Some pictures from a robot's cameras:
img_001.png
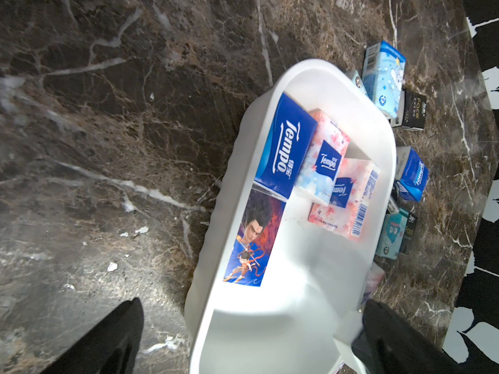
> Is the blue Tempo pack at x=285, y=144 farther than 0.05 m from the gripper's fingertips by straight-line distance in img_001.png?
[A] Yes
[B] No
[A] Yes
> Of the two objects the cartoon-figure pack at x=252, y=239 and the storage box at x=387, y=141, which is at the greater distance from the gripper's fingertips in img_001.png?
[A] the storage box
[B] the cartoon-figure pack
[A] the storage box
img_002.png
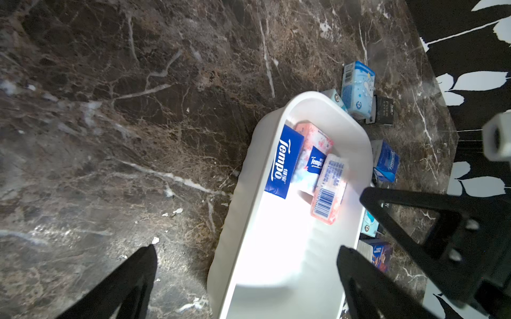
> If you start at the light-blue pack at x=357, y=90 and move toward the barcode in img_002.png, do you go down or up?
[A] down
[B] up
[A] down
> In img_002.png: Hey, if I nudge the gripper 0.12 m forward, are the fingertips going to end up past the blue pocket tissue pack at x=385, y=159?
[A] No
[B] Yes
[A] No
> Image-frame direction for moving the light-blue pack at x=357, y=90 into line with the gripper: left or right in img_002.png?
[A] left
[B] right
[A] left
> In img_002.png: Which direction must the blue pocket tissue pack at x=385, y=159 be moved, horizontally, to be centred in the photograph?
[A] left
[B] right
[A] left
